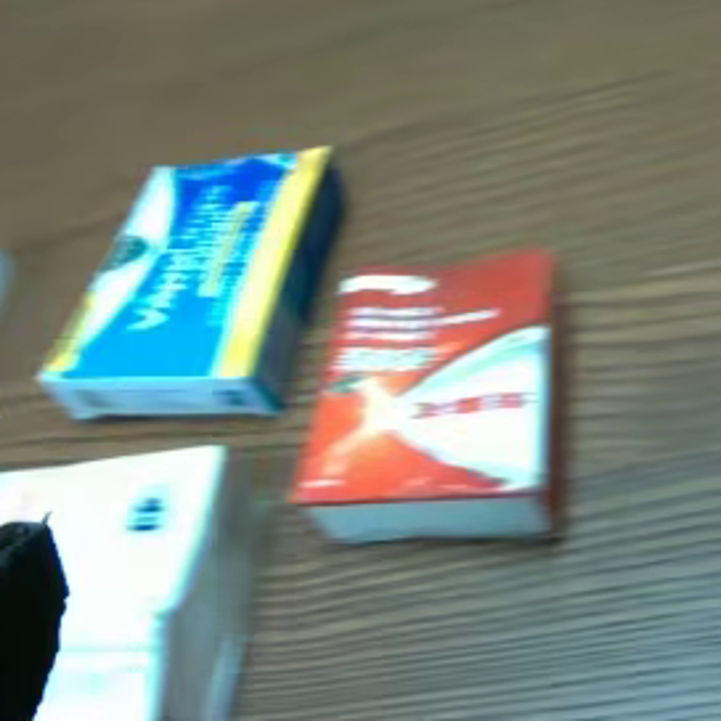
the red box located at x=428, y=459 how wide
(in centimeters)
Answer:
Looks like 7.1 cm.
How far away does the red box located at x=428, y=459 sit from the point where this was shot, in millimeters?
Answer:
That's 237 mm.
